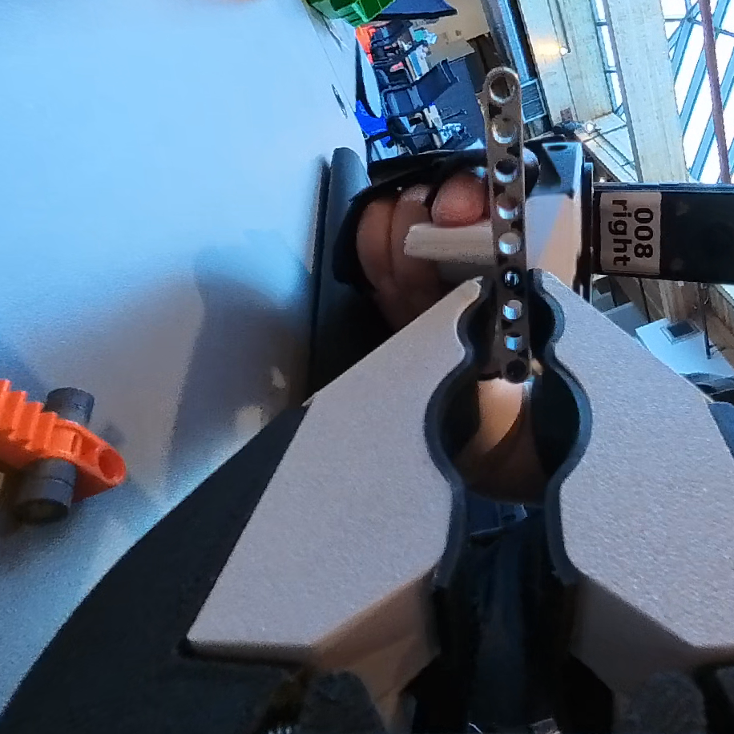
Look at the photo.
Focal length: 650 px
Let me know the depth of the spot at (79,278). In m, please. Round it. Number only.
0.16
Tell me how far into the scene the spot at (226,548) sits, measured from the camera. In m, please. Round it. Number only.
0.08
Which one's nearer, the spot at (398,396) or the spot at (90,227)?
spot at (398,396)
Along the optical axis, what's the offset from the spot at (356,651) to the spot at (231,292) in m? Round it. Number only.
0.17
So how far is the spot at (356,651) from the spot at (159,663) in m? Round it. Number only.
0.02
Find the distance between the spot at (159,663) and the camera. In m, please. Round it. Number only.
0.07
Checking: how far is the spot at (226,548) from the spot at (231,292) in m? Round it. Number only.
0.17
